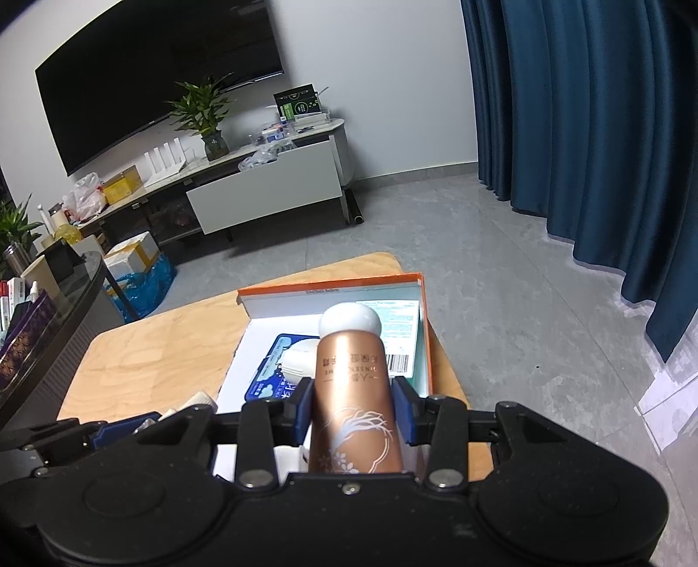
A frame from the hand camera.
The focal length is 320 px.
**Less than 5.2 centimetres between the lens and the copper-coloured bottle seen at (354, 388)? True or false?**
False

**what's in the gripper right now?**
A copper-coloured bottle with a white cap

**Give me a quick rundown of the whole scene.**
A black gripper is in the foreground over a light wooden table, holding a bottle above an open box with a few packaged items in it. Behind it is a room with a grey tiled floor, a wall-mounted TV and a long low cabinet carrying a plant, a router and assorted clutter. Blue curtains hang on the right, and part of a dark table with items on it shows at the left edge.

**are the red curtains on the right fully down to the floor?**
The curtains on the right are dark blue, not red, and they hang down to about floor level.

